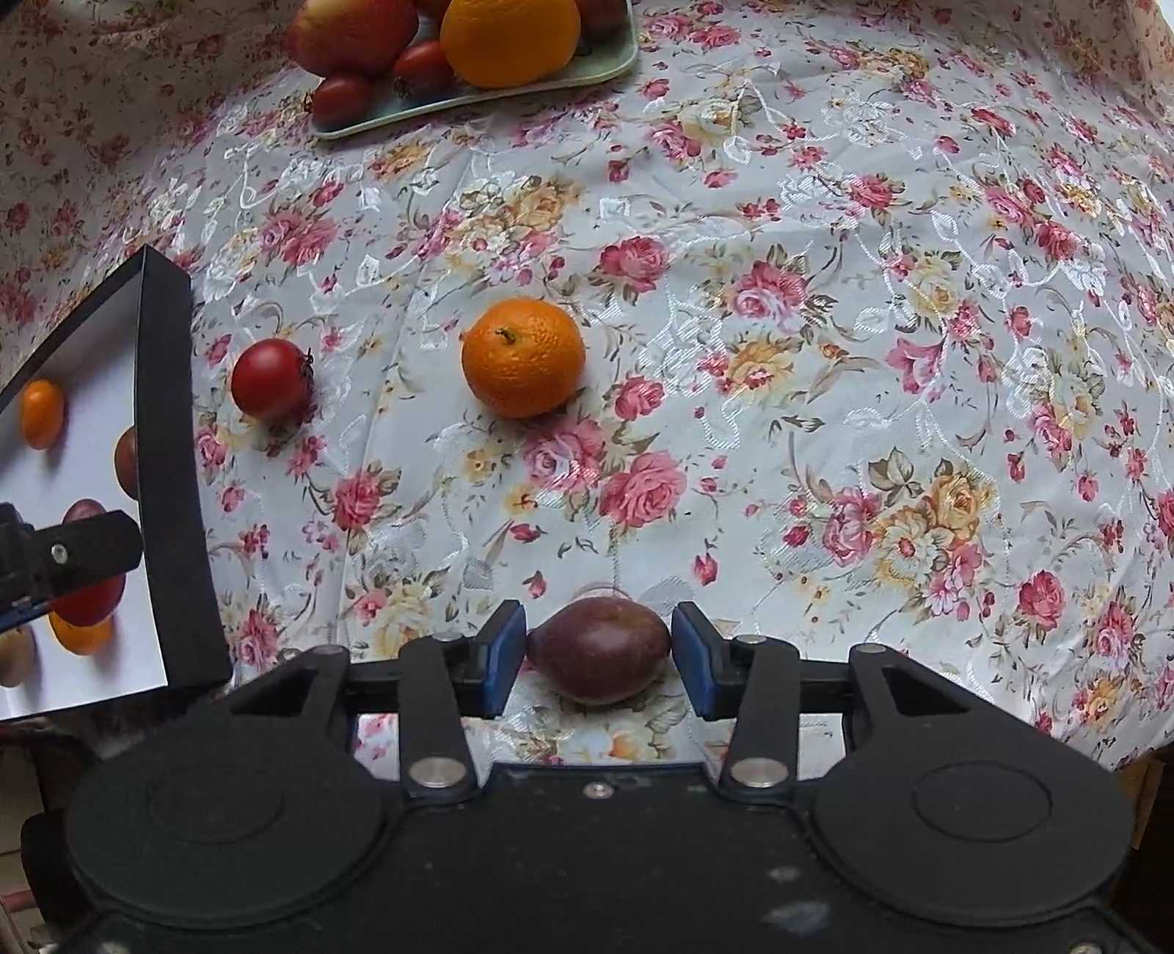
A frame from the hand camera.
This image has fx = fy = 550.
With the tomato at [275, 372] as the reference, is the orange at [523, 356] to its left or right in the image?
=> right
width of the orange at [523, 356] less than 9 centimetres? Answer yes or no.
=> yes
